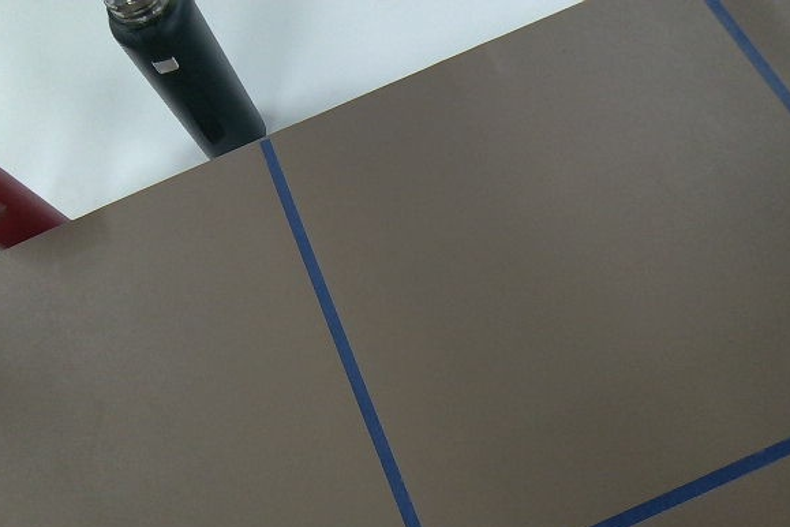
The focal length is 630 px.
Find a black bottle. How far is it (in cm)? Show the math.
Position in the image: (167, 37)
Opposite edges: (153, 85), (218, 48)
Apparent size = sqrt((218 - 153)^2 + (85 - 48)^2) = 75 px
Actual size: about 6.4 cm
Depth = focal length * actual size / apparent size = 630 * 6.4 / 75 = 53.8 cm
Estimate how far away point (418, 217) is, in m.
0.51
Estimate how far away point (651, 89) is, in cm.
52.1
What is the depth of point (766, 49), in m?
0.52
